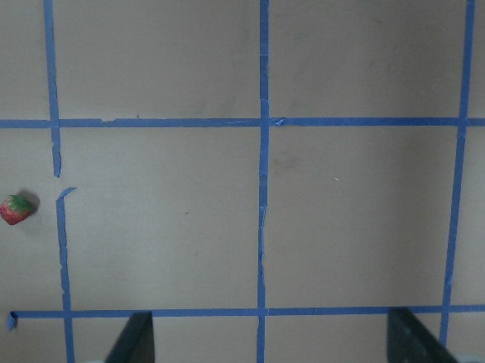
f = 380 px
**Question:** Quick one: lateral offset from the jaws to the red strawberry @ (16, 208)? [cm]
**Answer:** left by 27 cm

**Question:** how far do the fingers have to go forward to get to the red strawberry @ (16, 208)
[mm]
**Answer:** 273 mm

